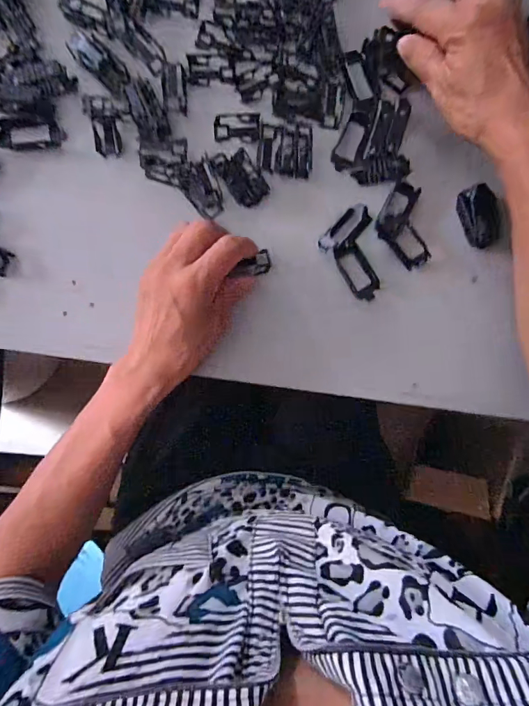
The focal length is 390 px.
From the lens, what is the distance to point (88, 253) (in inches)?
13.00

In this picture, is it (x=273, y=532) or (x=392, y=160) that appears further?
(x=392, y=160)

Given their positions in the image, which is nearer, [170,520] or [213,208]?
[213,208]

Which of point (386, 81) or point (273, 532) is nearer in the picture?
point (273, 532)

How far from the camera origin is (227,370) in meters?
0.334

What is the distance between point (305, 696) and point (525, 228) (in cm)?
32.0

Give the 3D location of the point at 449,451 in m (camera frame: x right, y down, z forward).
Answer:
(0.263, 0.140, 0.555)

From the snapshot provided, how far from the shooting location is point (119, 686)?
0.177m

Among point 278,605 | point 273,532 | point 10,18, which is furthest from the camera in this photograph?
point 10,18

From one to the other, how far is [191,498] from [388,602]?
0.804 ft

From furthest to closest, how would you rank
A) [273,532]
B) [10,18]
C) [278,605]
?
1. [10,18]
2. [273,532]
3. [278,605]

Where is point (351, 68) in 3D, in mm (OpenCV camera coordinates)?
(72, -238, 327)

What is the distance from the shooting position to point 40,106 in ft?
1.043

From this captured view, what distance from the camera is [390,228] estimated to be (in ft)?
1.113

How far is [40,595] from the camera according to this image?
0.918ft

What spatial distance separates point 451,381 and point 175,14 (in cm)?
38.7

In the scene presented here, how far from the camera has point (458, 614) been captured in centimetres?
20.0

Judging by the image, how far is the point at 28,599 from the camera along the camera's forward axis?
27.0 centimetres

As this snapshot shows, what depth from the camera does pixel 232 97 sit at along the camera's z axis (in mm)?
328

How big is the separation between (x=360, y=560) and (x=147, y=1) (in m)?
0.448

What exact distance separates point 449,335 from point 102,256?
0.308m

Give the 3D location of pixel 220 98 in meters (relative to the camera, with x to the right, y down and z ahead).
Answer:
(-0.036, -0.212, 0.327)

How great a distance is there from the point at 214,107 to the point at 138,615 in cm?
36.6
